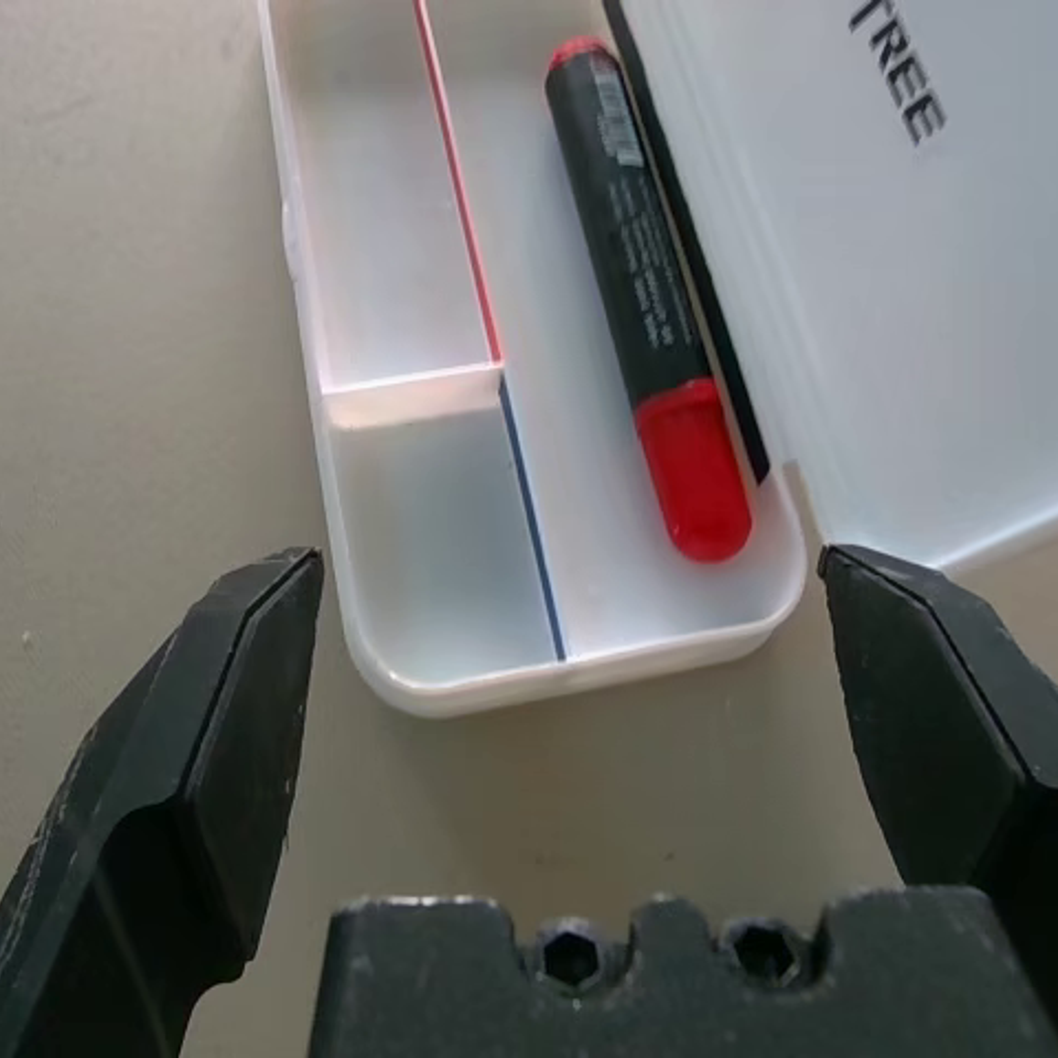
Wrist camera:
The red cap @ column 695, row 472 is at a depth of 169 millimeters.
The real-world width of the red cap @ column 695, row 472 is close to 16 millimeters.
